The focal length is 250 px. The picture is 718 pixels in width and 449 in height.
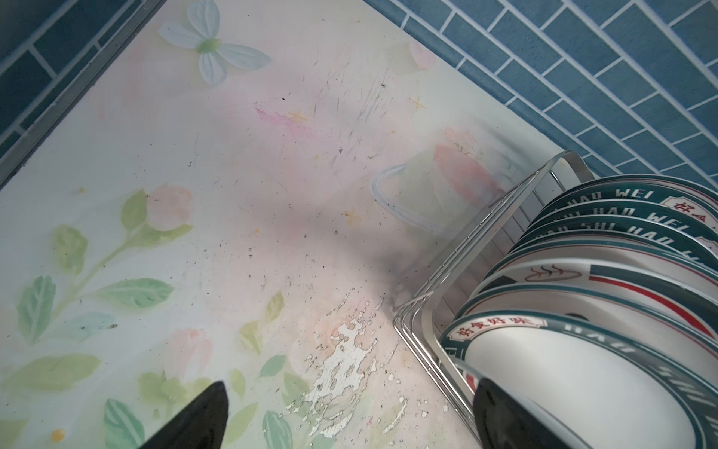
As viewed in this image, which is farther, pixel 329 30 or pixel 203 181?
pixel 329 30

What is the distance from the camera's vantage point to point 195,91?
0.284m

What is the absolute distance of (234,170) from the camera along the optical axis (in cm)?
27.9

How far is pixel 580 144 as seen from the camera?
0.520 meters

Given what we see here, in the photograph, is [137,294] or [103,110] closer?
[137,294]

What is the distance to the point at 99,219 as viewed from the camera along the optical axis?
0.230 metres

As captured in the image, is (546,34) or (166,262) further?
(546,34)

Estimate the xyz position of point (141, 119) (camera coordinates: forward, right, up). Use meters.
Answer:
(0.259, -0.214, 0.121)

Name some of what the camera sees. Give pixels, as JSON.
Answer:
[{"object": "plates", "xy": [582, 369]}]

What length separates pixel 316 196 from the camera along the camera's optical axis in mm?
304

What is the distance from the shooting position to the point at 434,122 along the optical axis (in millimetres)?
399

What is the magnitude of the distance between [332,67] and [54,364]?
0.416 metres

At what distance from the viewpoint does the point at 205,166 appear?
27.0 cm

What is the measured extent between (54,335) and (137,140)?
17.6 cm

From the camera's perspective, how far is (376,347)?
290 mm

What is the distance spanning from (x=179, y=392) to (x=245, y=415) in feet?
0.202

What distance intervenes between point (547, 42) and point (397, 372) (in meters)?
0.515

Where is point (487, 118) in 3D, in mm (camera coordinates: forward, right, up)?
(443, 243, 209)
